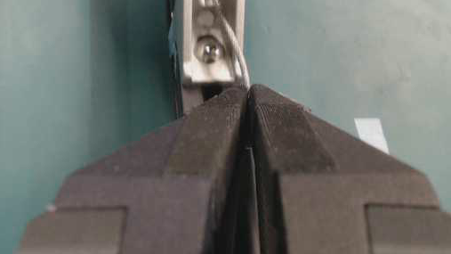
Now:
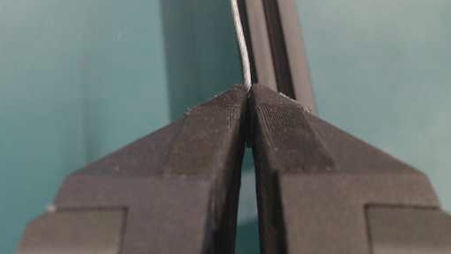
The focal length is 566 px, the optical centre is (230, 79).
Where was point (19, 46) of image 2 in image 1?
out of view
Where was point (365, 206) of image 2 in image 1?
on the gripper
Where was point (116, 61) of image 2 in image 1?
out of view
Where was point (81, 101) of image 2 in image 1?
out of view
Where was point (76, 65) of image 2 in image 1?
out of view
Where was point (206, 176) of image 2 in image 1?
on the gripper
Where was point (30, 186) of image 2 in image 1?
out of view
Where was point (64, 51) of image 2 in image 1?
out of view
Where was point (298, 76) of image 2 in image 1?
out of view
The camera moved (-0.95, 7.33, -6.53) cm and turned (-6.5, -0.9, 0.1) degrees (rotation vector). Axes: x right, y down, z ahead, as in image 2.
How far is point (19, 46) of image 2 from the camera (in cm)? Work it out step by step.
Same point in image 1: out of view, so can't triangulate
Estimated depth ~ 22.6 cm
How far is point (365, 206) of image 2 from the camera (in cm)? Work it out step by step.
Same point in image 1: it moves with the camera, so can't triangulate
Estimated depth ~ 8.3 cm
